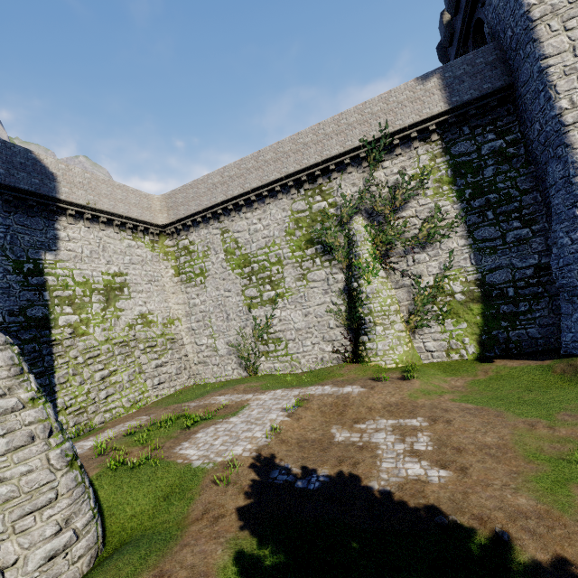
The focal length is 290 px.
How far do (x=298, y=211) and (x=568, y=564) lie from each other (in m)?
18.6

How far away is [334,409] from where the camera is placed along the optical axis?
1253cm

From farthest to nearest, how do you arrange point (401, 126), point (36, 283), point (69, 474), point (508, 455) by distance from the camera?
1. point (401, 126)
2. point (36, 283)
3. point (508, 455)
4. point (69, 474)

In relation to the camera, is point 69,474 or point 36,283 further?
point 36,283

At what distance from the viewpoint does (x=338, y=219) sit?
18.9m

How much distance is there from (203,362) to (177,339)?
278 cm

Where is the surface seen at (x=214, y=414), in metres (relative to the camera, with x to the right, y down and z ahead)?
(-3.69, 6.24, 14.30)

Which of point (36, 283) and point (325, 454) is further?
point (36, 283)

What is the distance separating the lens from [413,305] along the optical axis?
1722 cm

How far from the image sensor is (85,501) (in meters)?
6.74

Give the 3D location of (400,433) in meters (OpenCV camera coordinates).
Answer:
(3.79, 4.89, 9.81)

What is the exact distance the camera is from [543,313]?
14.9m

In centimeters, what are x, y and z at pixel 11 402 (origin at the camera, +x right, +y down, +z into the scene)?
(-604, 246, 628)

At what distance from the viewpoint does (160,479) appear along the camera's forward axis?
908 cm

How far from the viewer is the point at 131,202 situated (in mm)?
21594

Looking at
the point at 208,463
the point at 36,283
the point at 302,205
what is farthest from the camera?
the point at 302,205

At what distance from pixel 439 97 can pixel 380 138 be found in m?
3.57

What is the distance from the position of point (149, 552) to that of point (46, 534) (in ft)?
6.85

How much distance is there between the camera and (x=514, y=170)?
605 inches

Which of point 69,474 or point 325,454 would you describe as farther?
point 325,454

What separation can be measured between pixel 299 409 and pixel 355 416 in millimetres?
2542

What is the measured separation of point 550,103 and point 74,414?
26665mm

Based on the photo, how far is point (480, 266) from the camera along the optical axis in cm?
1595
